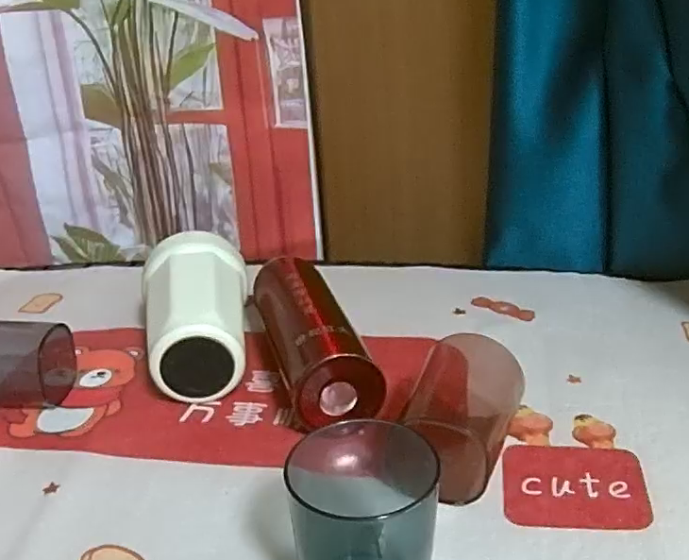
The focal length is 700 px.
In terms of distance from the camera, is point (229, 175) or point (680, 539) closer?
point (680, 539)

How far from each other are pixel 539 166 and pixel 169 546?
0.481m

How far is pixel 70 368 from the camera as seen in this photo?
1.747 feet

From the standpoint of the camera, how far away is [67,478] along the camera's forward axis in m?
0.429

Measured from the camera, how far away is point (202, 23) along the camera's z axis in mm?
843

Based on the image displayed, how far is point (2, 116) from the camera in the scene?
0.874 meters

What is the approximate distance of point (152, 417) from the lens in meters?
0.492

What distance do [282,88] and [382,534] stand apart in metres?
0.712

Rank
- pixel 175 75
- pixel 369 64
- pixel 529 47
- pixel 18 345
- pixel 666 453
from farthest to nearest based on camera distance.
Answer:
pixel 175 75, pixel 369 64, pixel 529 47, pixel 18 345, pixel 666 453

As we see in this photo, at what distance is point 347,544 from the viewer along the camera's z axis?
0.275 m

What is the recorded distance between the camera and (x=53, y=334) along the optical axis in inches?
19.81

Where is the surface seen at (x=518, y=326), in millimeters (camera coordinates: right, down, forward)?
(150, 35, 595)

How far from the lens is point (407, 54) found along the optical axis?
742 mm

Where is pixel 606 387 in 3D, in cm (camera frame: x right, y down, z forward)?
(20.1, 7.3, 50.8)

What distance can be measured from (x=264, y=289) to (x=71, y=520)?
0.824ft

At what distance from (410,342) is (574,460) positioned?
0.605ft

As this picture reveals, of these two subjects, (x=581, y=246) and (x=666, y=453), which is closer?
(x=666, y=453)
